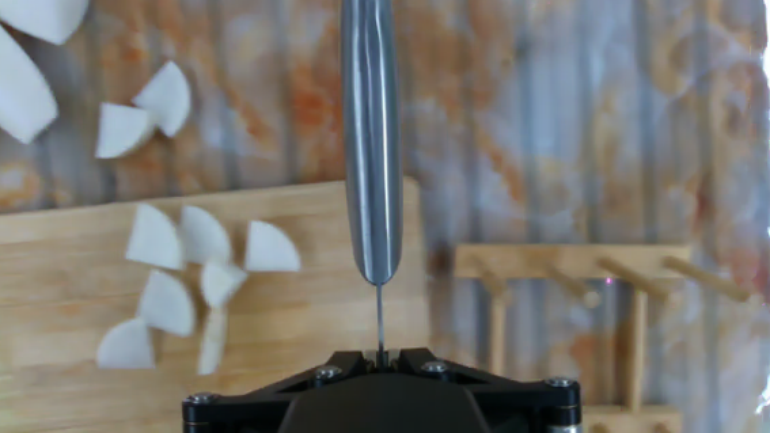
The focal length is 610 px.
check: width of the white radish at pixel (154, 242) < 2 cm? no
